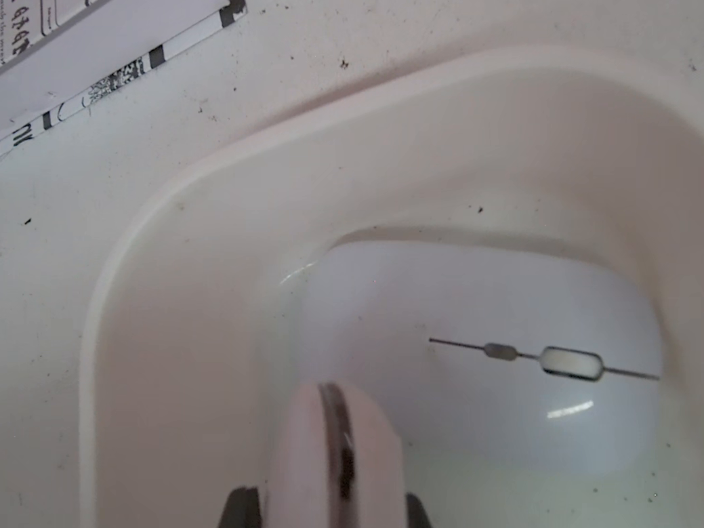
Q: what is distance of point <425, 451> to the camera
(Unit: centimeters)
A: Point <425, 451> sits about 15.2 centimeters away.
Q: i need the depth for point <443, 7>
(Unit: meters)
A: About 0.179 meters from the camera.
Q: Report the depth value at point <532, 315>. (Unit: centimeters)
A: About 12.4 centimeters.
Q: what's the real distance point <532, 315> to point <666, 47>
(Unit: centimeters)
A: Estimated: 10.1 centimeters.
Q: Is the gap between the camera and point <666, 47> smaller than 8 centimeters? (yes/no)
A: no
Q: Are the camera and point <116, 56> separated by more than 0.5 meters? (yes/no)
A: no
